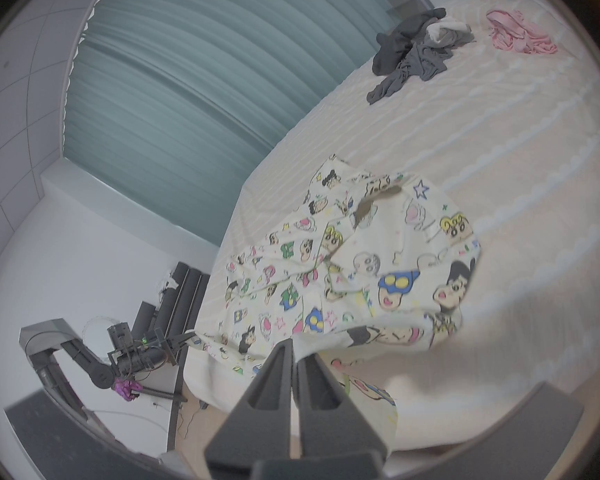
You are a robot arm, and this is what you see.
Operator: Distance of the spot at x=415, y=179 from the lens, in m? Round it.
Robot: It's roughly 0.2 meters from the lens.
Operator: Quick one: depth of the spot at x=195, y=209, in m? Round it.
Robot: 2.0 meters or so.
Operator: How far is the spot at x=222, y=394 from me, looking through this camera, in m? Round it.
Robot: Approximately 0.3 meters.
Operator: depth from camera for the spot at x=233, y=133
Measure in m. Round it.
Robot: It's 1.4 meters away.
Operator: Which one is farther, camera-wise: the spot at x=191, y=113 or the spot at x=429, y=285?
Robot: The spot at x=191, y=113.
